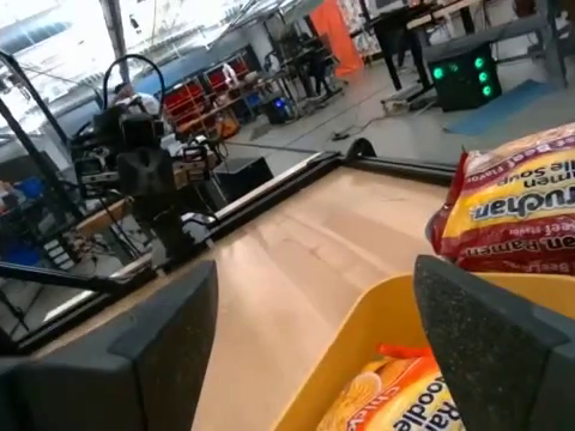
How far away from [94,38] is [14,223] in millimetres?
2707

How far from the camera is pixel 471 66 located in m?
3.275

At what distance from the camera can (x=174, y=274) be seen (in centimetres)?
71.1

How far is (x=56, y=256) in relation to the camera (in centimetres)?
299.5

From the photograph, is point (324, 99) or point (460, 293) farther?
point (324, 99)

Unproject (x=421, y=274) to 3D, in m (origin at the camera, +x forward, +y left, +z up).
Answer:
(0.103, -0.035, -0.016)

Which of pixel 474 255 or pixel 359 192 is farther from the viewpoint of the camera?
pixel 359 192

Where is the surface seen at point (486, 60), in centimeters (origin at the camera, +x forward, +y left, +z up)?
(325.1, -165.9, 129.1)

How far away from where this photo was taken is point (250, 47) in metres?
5.010

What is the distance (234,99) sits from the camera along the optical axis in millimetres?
5077

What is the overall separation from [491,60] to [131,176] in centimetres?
356.1

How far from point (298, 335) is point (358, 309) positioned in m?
0.139

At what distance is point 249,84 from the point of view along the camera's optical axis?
5076 millimetres

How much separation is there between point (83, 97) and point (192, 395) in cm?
542.1

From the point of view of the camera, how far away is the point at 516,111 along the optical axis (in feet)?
9.425

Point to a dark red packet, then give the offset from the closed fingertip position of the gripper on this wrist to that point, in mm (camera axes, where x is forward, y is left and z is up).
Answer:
(566,205), offset (107, -146, 25)

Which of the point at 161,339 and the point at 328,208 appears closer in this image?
the point at 161,339

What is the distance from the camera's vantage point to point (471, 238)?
25.0 cm
